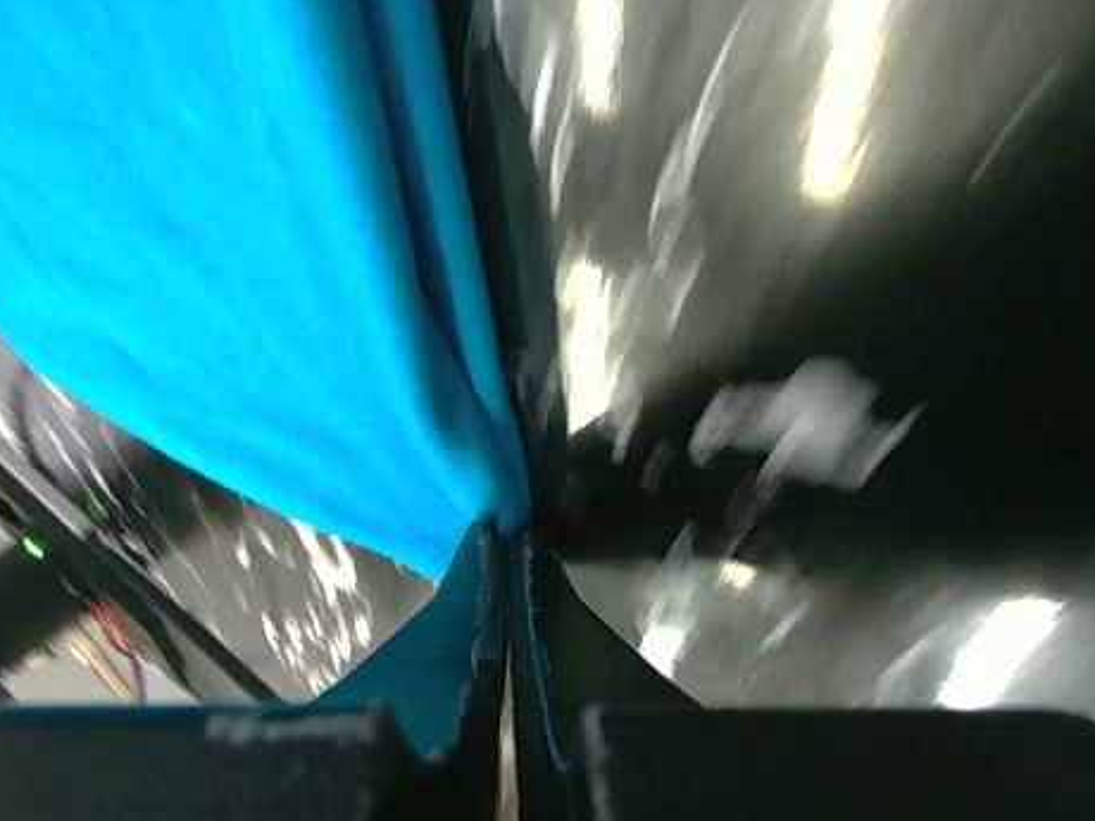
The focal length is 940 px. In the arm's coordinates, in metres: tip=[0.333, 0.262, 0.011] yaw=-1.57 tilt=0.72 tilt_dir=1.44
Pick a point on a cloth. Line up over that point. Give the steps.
Cloth: at (136, 67)
Spot straight below the gripper: (524, 527)
Gap right in the picture ≈ -0.061 m
Gap up in the picture ≈ 0.064 m
Picture right, in the arm's axes = (cos(yaw), sin(yaw)) = (cos(-1.57), sin(-1.57)) = (0.001, -1.000)
Picture up, in the arm's axes = (-sin(yaw), cos(yaw)) = (1.000, 0.001)
Move = gap right × picture right + gap up × picture up = -0.061 × (0.001, -1.000) + 0.064 × (1.000, 0.001) = (0.064, 0.061) m
New position = tip + move = (0.333, 0.262) + (0.064, 0.061) = (0.397, 0.323) m
Distance to move = √(0.064² + 0.061²) = 0.088 m
Lined up to begin with (within 0.02 m)? 0.088 ≥ 0.02, so no
